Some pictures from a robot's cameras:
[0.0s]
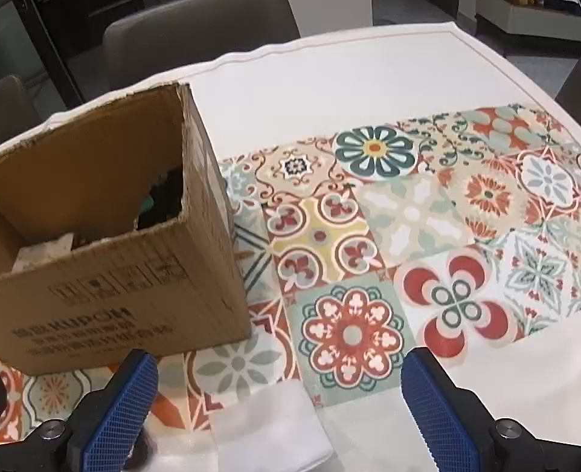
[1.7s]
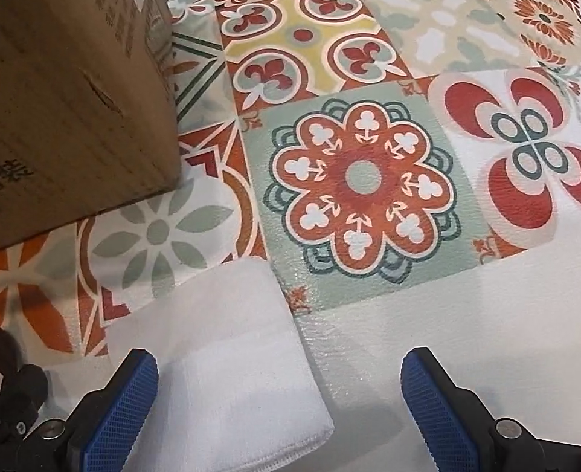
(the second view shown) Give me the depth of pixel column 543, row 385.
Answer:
116 mm
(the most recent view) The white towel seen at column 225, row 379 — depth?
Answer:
104 mm
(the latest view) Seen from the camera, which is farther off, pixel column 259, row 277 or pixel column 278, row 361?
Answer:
pixel column 259, row 277
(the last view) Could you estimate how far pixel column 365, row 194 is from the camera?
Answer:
153 mm
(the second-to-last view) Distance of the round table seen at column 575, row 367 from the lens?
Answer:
231 mm
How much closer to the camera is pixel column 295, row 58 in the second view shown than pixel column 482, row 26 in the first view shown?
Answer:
1883 mm
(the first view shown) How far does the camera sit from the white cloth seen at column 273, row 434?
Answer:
222 mm
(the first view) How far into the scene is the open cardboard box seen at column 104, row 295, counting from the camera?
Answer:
195 mm
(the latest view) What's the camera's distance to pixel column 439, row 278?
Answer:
137 mm
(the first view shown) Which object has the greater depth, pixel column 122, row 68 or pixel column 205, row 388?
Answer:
pixel column 122, row 68
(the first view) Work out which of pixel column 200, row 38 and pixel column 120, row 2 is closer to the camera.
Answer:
pixel column 200, row 38
